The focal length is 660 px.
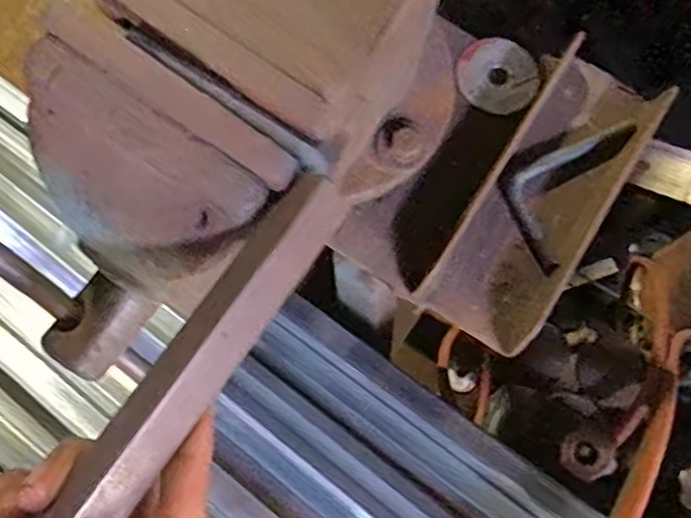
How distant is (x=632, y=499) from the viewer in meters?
0.497

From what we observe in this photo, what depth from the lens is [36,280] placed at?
350mm

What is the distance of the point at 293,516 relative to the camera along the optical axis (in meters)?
0.497

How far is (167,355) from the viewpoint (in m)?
0.250

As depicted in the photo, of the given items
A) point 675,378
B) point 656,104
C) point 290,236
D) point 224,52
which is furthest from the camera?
point 675,378

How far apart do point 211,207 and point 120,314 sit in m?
0.115

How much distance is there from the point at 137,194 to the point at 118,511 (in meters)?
0.130

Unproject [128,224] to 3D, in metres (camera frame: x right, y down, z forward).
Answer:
(-0.098, -0.015, 0.296)

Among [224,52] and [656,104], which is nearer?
[224,52]

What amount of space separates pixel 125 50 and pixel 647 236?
107.6 cm

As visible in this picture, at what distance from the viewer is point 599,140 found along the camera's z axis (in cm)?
48.7

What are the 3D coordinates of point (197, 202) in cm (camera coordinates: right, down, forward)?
(-6.3, -2.4, 27.9)

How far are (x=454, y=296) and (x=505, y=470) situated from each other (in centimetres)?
18.9

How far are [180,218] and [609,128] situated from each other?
0.348m

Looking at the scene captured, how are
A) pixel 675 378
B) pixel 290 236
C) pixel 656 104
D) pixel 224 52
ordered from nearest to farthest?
pixel 290 236 → pixel 224 52 → pixel 656 104 → pixel 675 378

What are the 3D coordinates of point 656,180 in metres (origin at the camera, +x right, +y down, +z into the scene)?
(0.535, -0.135, 1.128)

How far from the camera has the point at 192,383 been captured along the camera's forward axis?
0.796ft

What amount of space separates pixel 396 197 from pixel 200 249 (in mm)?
220

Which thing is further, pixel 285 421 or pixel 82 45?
pixel 285 421

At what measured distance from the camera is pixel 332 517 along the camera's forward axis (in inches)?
19.58

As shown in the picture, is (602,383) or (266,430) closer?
(266,430)

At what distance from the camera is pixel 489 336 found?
0.457 m

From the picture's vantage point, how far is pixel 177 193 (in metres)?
0.282
